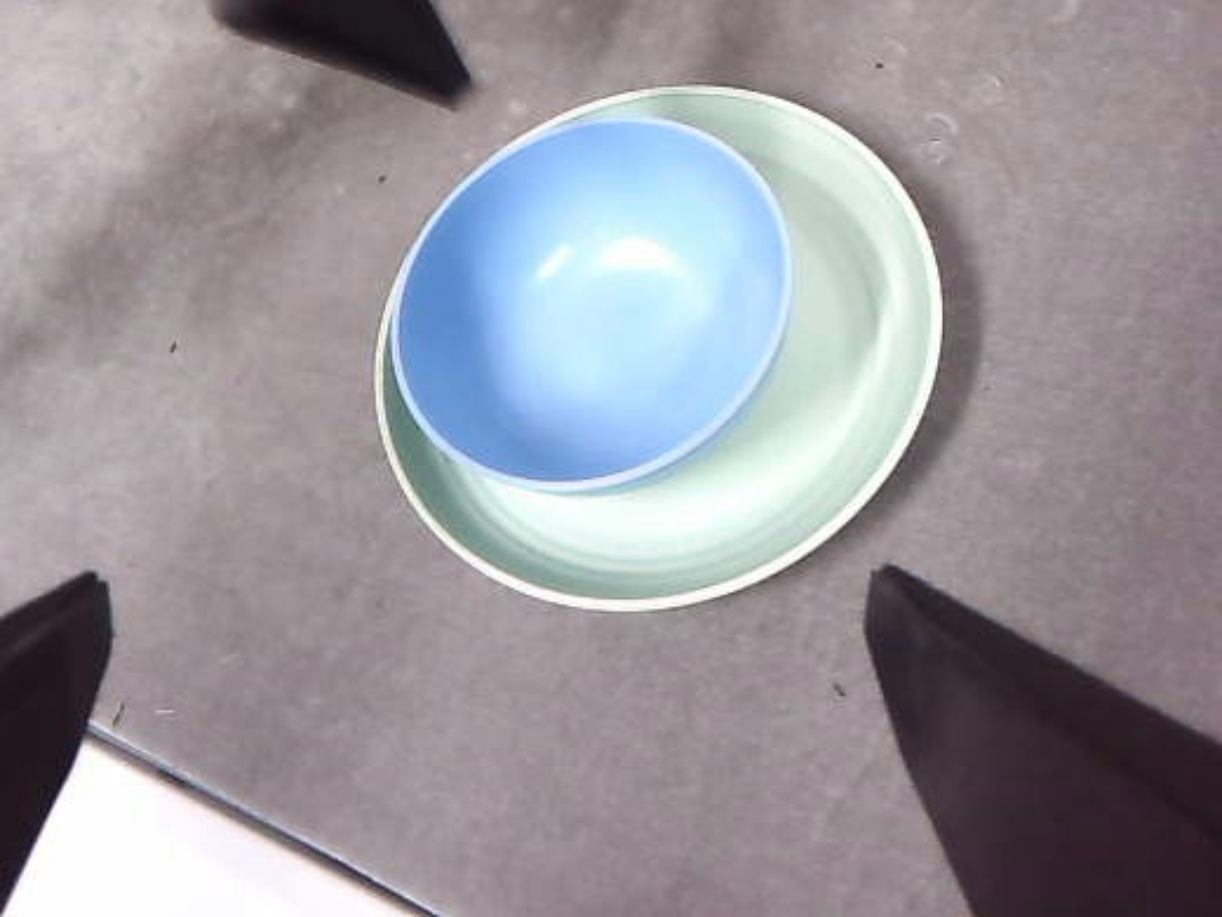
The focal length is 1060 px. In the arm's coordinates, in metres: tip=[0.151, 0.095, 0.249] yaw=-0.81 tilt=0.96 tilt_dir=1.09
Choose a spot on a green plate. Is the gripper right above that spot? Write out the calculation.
Green plate: at (849, 375)
Going straight down, the gripper lands at: (823, 819)
Offset right in the image ≈ 0.031 m
Offset up in the image ≈ 0.135 m
Image right, in the arm's axes = (cos(yaw), sin(yaw)) = (cos(-0.81), sin(-0.81)) = (0.689, -0.724)
Image up, in the arm's axes = (-sin(yaw), cos(yaw)) = (0.724, 0.689)
Move = offset right × image right + offset up × image up = 0.031 × (0.689, -0.724) + 0.135 × (0.724, 0.689) = (0.119, 0.071) m
New position = tip + move = (0.151, 0.095) + (0.119, 0.071) = (0.270, 0.166) m
Distance to move = √(0.119² + 0.071²) = 0.139 m
Lined up (within 0.02 m)? 0.139 ≥ 0.02, so no
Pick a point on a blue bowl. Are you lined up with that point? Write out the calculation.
Blue bowl: at (588, 295)
Going straight down, the gripper lands at: (823, 819)
Offset right in the image ≈ -0.058 m
Offset up in the image ≈ 0.187 m
Image right, in the arm's axes = (cos(yaw), sin(yaw)) = (cos(-0.81), sin(-0.81)) = (0.689, -0.724)
Image up, in the arm's axes = (-sin(yaw), cos(yaw)) = (0.724, 0.689)
Move = offset right × image right + offset up × image up = -0.058 × (0.689, -0.724) + 0.187 × (0.724, 0.689) = (0.095, 0.171) m
New position = tip + move = (0.151, 0.095) + (0.095, 0.171) = (0.246, 0.266) m
Distance to move = √(0.095² + 0.171²) = 0.196 m
Lined up (within 0.02 m)? 0.196 ≥ 0.02, so no
